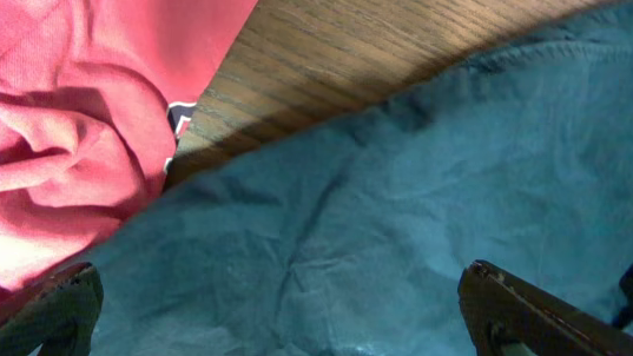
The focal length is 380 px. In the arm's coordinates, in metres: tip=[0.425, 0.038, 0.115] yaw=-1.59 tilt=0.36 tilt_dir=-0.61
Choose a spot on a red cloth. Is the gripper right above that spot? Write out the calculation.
Red cloth: pixel (71, 28)
Spot straight below the gripper: (236, 175)
Gap right in the picture ≈ -0.069 m
Gap up in the picture ≈ 0.071 m
Picture right, in the arm's axes = (cos(yaw), sin(yaw)) = (cos(-1.59), sin(-1.59)) = (-0.019, -1.000)
Picture up, in the arm's axes = (-sin(yaw), cos(yaw)) = (1.000, -0.019)
Move = gap right * picture right + gap up * picture up = -0.069 * (-0.019, -1.000) + 0.071 * (1.000, -0.019) = (0.072, 0.068) m
Goal = tip + move = (0.425, 0.038) + (0.072, 0.068) = (0.497, 0.106) m
Distance to move = sqrt(0.072^2 + 0.068^2) = 0.099 m
Lined up (within 0.02 m)? 0.099 >= 0.02, so no
